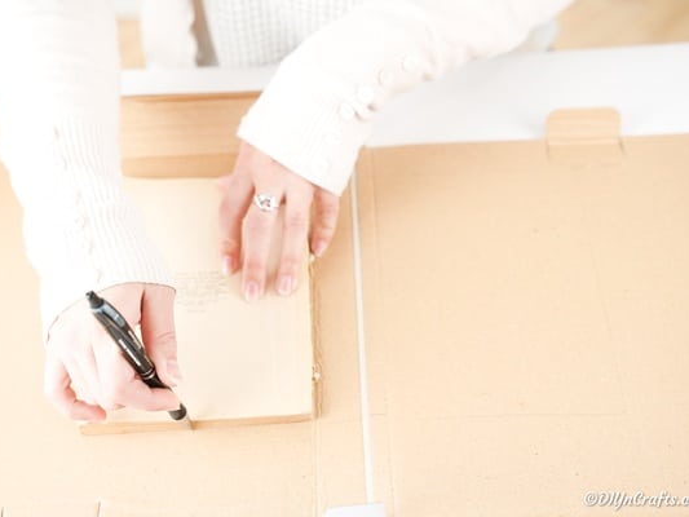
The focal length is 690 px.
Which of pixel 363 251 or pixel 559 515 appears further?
pixel 363 251

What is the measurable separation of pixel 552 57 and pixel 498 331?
0.34 metres

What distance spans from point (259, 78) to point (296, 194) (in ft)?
0.56

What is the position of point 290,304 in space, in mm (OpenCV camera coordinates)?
(-46, 39, 592)

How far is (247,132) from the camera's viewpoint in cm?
63

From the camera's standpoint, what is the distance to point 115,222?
0.54m

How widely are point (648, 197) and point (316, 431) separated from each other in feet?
1.25

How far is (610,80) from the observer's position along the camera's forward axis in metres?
0.73

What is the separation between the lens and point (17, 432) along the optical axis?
54 centimetres

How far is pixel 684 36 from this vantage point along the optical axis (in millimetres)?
1470

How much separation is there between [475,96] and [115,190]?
382mm

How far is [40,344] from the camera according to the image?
1.91 feet

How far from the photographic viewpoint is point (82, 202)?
1.79ft

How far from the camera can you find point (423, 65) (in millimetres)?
657

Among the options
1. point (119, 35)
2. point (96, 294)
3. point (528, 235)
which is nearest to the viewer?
point (96, 294)

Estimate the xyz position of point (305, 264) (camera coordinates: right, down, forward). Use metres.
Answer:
(-0.03, 0.01, 0.61)

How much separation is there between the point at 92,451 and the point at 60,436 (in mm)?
31

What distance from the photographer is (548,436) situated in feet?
1.77

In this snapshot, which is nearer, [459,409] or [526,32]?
[459,409]

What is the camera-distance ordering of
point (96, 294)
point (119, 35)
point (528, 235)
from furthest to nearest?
1. point (119, 35)
2. point (528, 235)
3. point (96, 294)

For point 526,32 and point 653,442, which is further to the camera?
point 526,32

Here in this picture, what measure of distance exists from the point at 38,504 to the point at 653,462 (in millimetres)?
464

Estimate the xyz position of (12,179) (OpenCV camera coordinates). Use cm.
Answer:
(-29, -7, 59)
